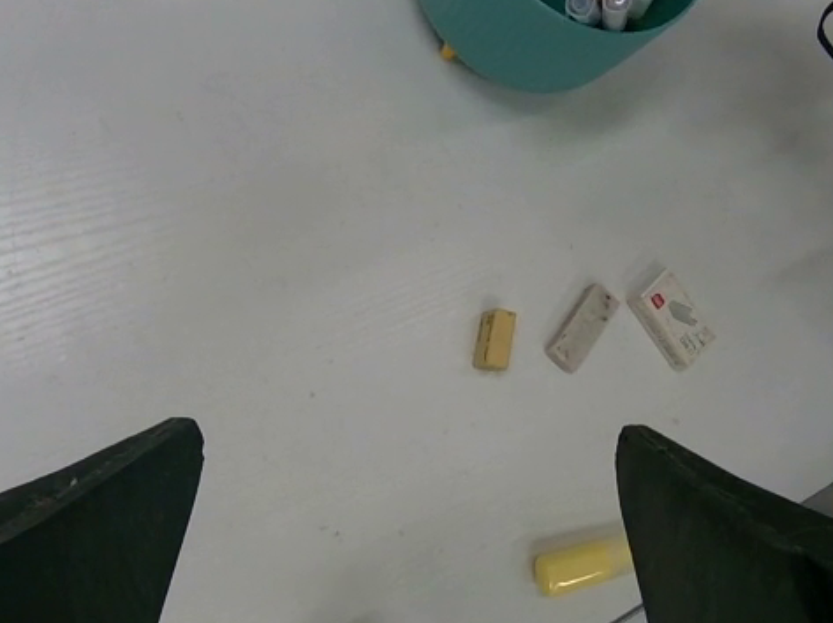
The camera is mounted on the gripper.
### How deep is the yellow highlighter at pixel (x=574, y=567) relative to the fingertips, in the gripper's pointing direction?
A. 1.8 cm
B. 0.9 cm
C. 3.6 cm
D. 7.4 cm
D. 7.4 cm

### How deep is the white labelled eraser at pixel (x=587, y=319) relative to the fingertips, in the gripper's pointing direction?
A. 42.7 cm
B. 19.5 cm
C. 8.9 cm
B. 19.5 cm

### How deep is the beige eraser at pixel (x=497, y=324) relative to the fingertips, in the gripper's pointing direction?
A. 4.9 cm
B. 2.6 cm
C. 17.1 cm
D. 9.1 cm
C. 17.1 cm

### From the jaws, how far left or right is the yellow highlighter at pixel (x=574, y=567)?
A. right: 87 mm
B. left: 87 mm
A. right: 87 mm

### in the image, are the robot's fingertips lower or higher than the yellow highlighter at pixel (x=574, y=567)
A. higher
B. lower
A. higher

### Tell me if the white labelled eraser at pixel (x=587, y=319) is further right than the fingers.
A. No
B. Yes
B. Yes

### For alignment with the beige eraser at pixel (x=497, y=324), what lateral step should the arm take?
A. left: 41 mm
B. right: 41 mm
B. right: 41 mm

